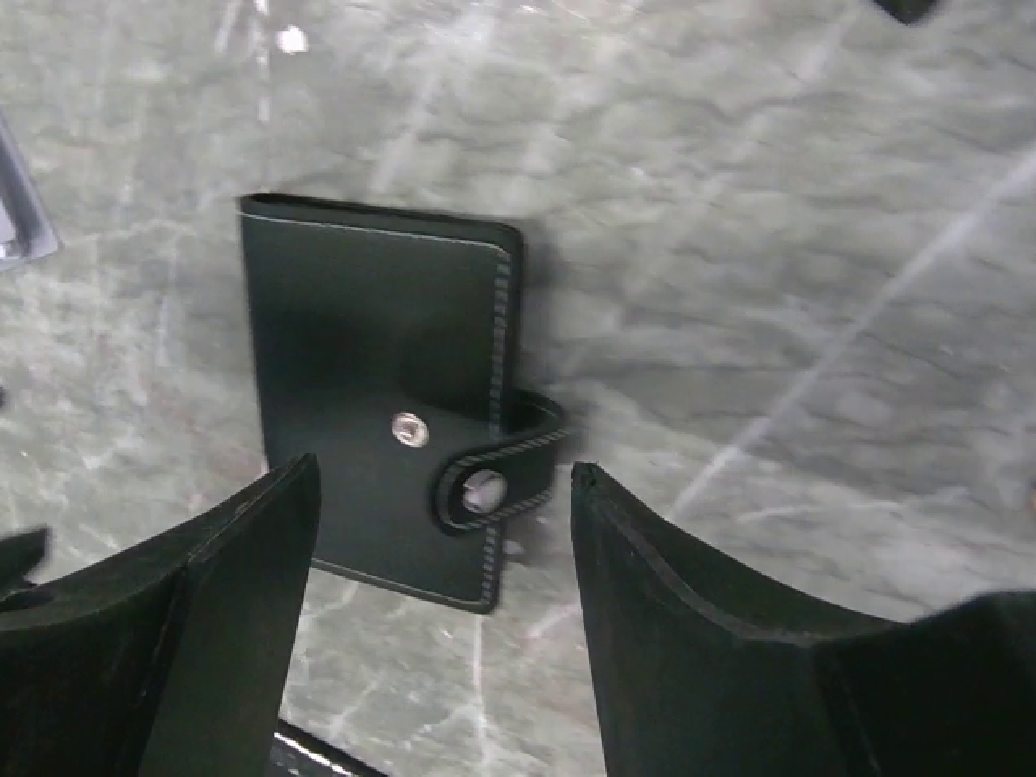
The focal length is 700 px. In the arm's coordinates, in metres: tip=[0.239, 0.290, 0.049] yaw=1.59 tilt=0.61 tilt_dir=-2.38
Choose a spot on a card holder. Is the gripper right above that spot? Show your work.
Card holder: at (381, 284)
Where the gripper would land: (455, 457)
Offset right in the picture: about -0.026 m
Offset up in the picture: about 0.033 m
Picture right, in the arm's axes = (cos(yaw), sin(yaw)) = (cos(1.59), sin(1.59)) = (-0.019, 1.000)
Picture up, in the arm's axes = (-sin(yaw), cos(yaw)) = (-1.000, -0.019)
Move = offset right * picture right + offset up * picture up = -0.026 * (-0.019, 1.000) + 0.033 * (-1.000, -0.019) = (-0.033, -0.027) m
New position = tip + move = (0.239, 0.290) + (-0.033, -0.027) = (0.206, 0.263) m
Distance to move = sqrt((-0.033)^2 + (-0.027)^2) = 0.043 m
Lined up (within 0.02 m)? 0.043 >= 0.02, so no
